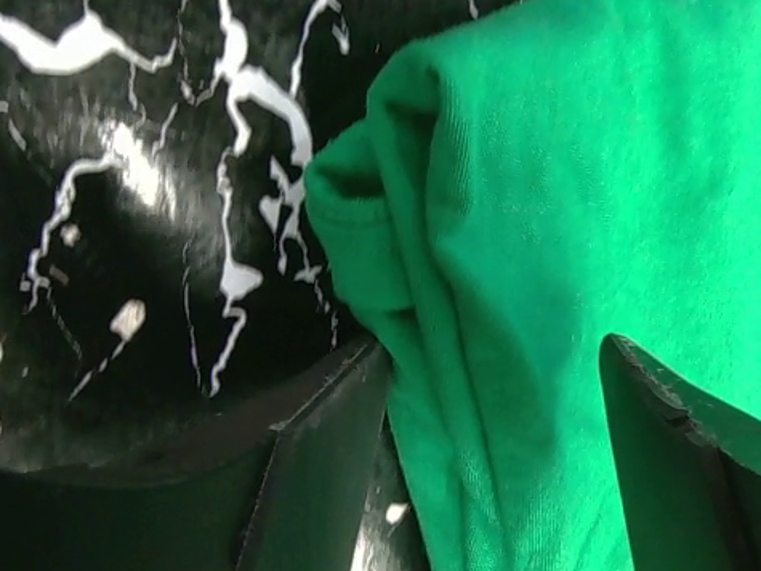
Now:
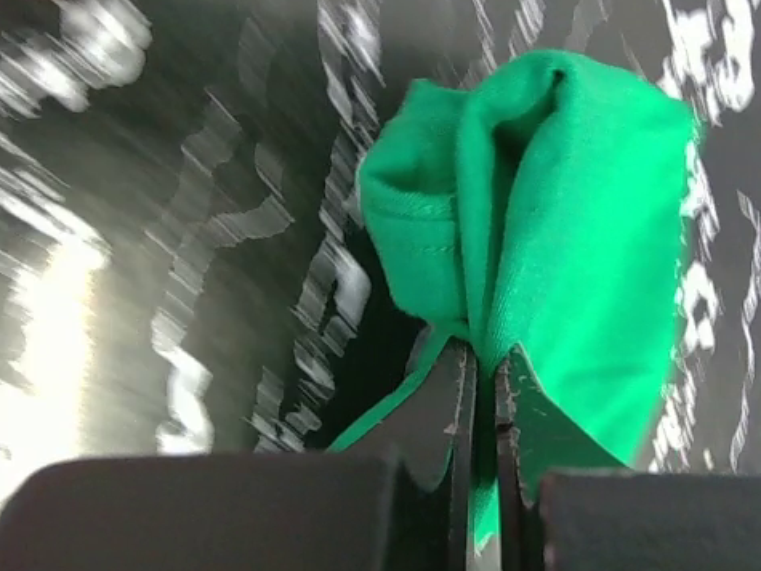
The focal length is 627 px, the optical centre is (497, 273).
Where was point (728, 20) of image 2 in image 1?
out of view
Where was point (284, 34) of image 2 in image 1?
out of view
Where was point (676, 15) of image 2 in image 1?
out of view
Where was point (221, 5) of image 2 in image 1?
out of view
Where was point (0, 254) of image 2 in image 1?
out of view
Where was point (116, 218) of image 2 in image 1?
out of view
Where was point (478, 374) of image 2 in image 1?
on the gripper
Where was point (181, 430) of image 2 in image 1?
out of view
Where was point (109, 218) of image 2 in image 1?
out of view
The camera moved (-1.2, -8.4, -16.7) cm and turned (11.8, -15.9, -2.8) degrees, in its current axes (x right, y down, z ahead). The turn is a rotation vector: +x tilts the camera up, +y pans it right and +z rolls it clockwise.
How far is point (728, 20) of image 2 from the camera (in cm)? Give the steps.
In image 1: out of view, so can't triangulate
Estimated depth ≈ 32.2 cm
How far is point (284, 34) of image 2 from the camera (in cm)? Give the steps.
In image 1: out of view, so can't triangulate
Estimated depth ≈ 24.0 cm
